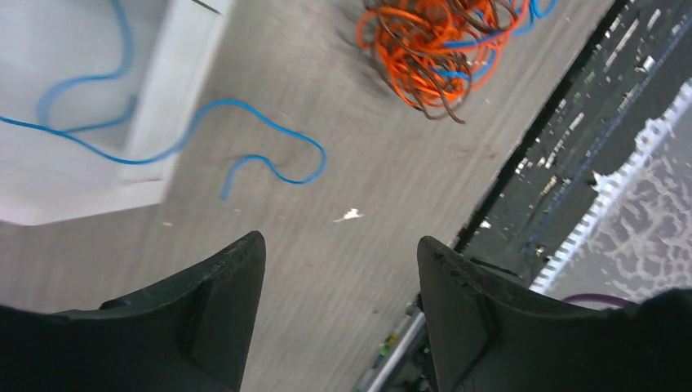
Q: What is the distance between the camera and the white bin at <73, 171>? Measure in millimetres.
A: I'd estimate 162mm.
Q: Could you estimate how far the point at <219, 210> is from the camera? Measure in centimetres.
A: The camera is 23.8cm from the point at <219, 210>.
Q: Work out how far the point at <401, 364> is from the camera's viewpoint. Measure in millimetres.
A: Estimated at 356mm.
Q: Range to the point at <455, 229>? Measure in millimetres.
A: The point at <455, 229> sits about 302mm away.
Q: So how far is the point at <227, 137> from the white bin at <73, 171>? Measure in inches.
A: Best guess: 3.2in.
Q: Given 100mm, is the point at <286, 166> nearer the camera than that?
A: No.
